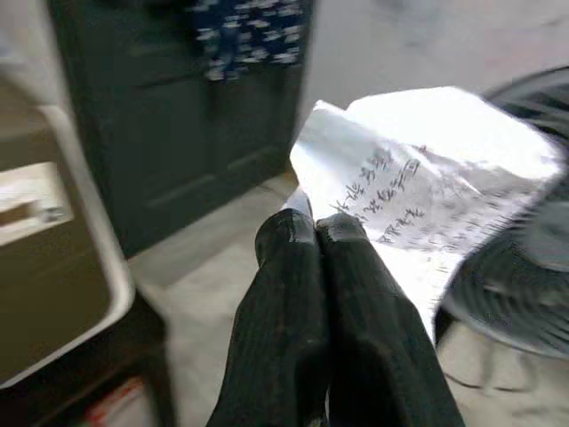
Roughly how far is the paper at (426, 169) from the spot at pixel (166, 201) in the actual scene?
99.1 cm.
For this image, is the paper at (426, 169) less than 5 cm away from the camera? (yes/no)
No.
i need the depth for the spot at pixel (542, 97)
27.2 cm.
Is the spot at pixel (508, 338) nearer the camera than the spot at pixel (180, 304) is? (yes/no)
Yes.
